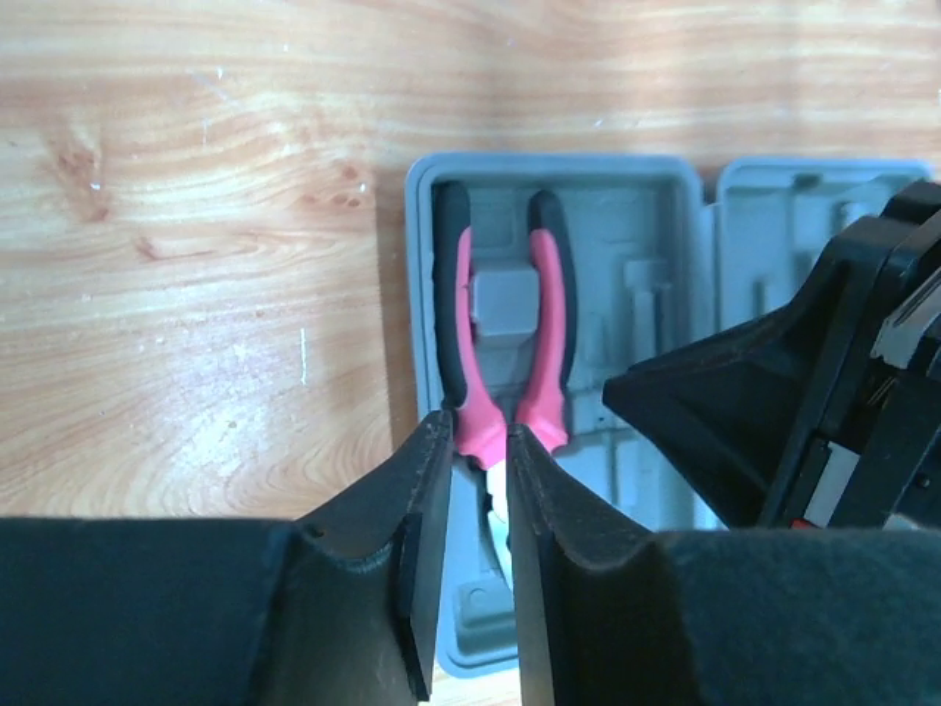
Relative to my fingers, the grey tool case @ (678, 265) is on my right.
